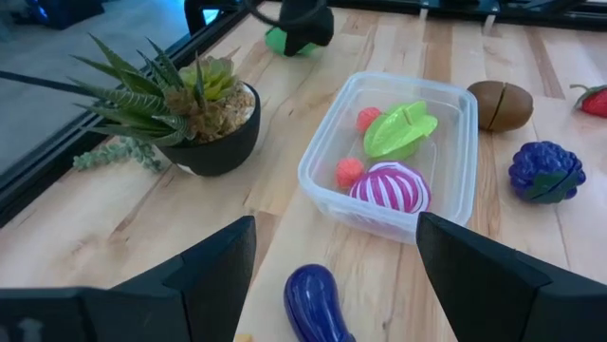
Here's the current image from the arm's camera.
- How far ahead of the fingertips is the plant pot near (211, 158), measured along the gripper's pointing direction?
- 15.3 cm
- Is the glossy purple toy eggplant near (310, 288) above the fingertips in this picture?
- nope
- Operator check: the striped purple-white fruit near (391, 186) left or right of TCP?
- right
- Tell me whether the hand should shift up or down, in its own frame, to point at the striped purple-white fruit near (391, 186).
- down
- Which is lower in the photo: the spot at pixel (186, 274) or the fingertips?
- the spot at pixel (186, 274)
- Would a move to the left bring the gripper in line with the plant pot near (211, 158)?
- yep
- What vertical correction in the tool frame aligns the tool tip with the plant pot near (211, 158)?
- down: 2.0 cm
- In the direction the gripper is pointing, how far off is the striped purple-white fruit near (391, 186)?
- 11.3 cm
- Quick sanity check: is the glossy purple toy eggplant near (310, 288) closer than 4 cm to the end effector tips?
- nope
